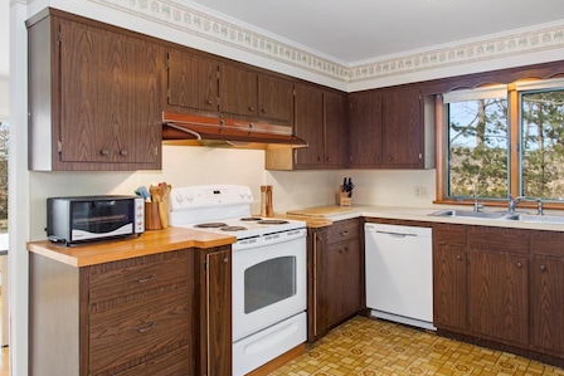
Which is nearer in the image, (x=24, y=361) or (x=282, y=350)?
(x=24, y=361)

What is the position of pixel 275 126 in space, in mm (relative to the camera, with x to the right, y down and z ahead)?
(-52, -487, 3203)

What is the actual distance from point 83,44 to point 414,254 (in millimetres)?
2801

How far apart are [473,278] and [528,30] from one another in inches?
77.3

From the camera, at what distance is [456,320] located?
3.21m

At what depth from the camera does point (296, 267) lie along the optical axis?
303 centimetres

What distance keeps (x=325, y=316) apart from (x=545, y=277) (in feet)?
5.26

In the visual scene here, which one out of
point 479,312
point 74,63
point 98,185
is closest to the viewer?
point 74,63

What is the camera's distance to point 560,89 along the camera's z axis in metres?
3.19

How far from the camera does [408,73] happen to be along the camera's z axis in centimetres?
378

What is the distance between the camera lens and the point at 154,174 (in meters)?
2.84

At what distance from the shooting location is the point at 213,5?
2.75 meters

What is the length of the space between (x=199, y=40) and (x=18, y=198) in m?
1.46

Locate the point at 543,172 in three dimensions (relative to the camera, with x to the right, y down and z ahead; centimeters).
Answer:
(217, -13, 332)

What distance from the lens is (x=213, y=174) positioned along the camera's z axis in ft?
10.6

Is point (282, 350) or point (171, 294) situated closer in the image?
point (171, 294)

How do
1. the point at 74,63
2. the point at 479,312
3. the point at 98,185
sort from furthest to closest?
1. the point at 479,312
2. the point at 98,185
3. the point at 74,63

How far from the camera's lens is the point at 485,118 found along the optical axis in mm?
3624

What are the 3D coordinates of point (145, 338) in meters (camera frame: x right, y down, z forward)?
(-0.68, 0.75, 2.12)

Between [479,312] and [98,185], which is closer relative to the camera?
[98,185]

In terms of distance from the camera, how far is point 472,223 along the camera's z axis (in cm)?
307

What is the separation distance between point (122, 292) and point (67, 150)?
775 millimetres

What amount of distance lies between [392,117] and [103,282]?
9.59 ft
